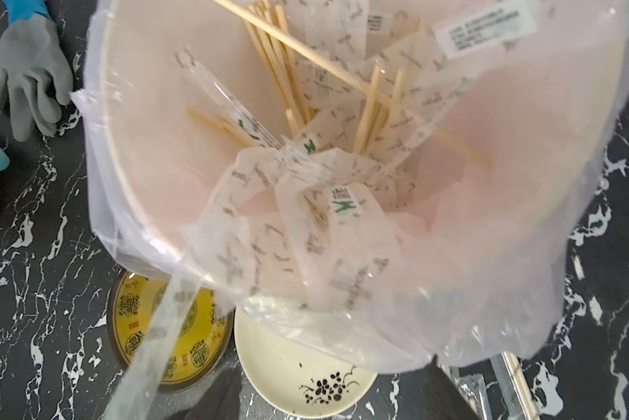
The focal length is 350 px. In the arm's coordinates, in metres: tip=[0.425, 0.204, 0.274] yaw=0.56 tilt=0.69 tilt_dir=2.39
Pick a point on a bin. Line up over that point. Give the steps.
Bin: at (150, 75)
Where the gripper would land: (362, 366)
Error right in the picture: about -0.095 m
Error up in the picture: about 0.108 m
Picture right, in the arm's axes = (cos(yaw), sin(yaw)) = (cos(0.56), sin(0.56)) = (0.847, 0.531)
Picture up, in the arm's axes = (-sin(yaw), cos(yaw)) = (-0.531, 0.847)
Move = error right * picture right + error up * picture up = -0.095 * (0.847, 0.531) + 0.108 * (-0.531, 0.847) = (-0.138, 0.041) m
Goal = tip + move = (0.425, 0.204) + (-0.138, 0.041) = (0.287, 0.245) m
Distance to move = sqrt((-0.138)^2 + 0.041^2) = 0.144 m
Lined up to begin with (within 0.02 m)? 0.144 >= 0.02, so no
